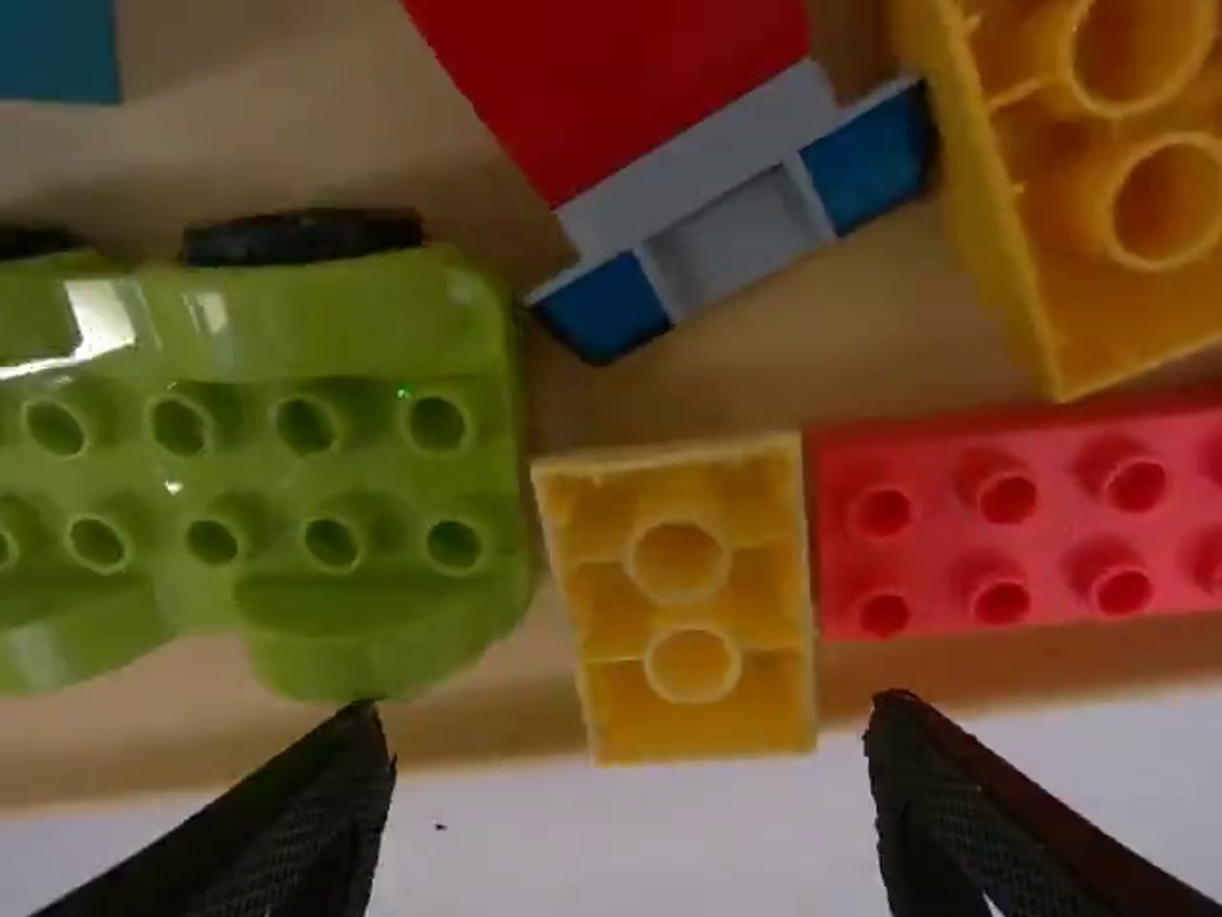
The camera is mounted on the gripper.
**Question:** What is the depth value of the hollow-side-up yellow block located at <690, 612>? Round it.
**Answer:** The depth is 10 centimetres.

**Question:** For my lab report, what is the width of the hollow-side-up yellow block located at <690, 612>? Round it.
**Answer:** Looks like 3 centimetres.

